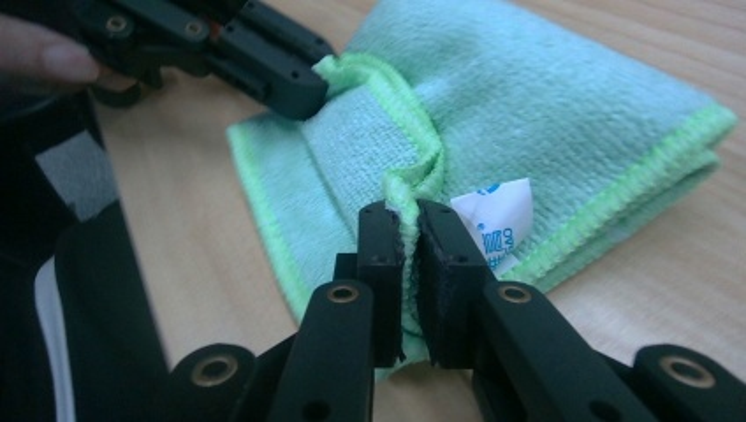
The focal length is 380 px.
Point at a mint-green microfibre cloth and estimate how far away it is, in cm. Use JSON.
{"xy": [481, 101], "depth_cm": 9.5}
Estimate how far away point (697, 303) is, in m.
0.093
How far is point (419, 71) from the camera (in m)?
0.108
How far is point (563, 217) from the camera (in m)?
0.083
